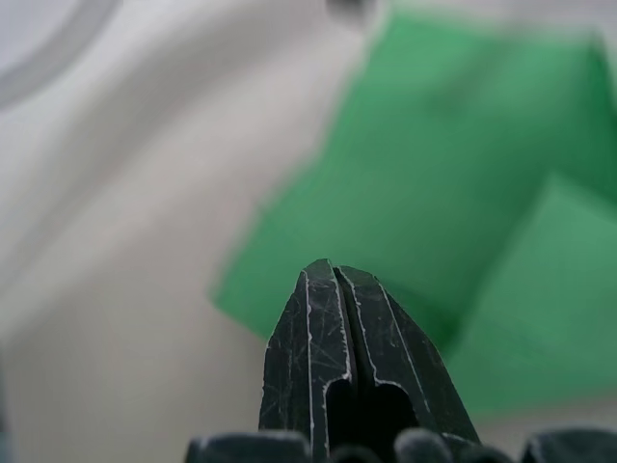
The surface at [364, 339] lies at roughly 65 mm from the camera.
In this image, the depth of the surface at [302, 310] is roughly 70 mm.
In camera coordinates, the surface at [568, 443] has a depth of 46 mm.
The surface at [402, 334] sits 66 mm from the camera.
